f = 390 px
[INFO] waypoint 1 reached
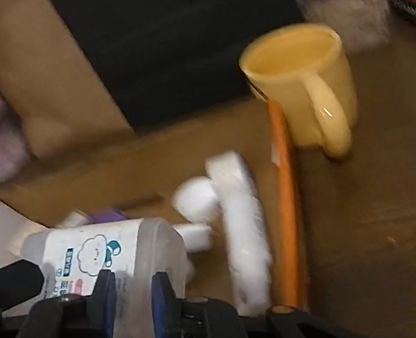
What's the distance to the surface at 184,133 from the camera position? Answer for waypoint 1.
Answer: The camera sees the surface at 184,133 at a depth of 13.3 inches.
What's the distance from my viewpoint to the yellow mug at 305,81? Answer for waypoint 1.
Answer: The estimated depth of the yellow mug at 305,81 from the camera is 12.1 inches.
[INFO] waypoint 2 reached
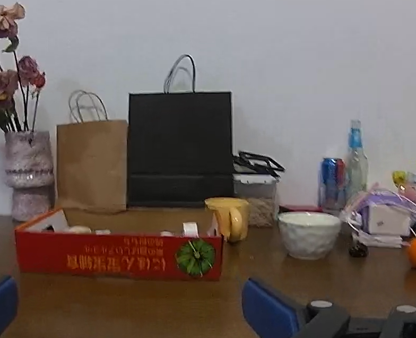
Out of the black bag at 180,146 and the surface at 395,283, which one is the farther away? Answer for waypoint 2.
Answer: For the black bag at 180,146 versus the surface at 395,283, the deeper object is the black bag at 180,146.
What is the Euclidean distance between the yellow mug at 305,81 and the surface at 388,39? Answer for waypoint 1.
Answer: The surface at 388,39 lies at a distance from the yellow mug at 305,81 of about 8.0 inches.
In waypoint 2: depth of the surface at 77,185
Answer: The surface at 77,185 sits 39.2 inches from the camera.
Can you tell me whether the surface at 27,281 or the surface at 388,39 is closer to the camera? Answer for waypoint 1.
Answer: Looking at the surface at 27,281 and the surface at 388,39, the camera sits closer to the surface at 27,281.
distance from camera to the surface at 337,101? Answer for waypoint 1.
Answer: Judging by eye, the surface at 337,101 is 11.4 inches from the camera.
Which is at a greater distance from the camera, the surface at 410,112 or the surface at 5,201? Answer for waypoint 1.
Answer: In terms of distance to the camera, between the surface at 410,112 and the surface at 5,201 the larger belongs to the surface at 5,201.
